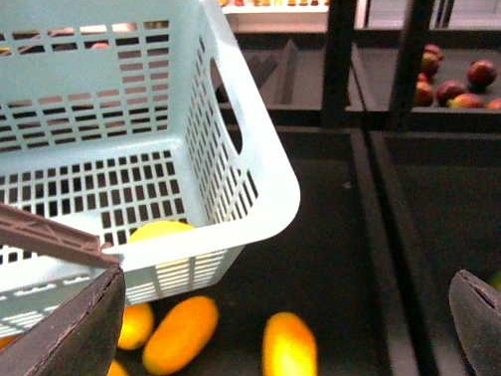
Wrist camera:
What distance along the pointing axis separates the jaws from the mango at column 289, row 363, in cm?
20.1 cm
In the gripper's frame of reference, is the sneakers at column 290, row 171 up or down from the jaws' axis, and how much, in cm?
Sneakers not found
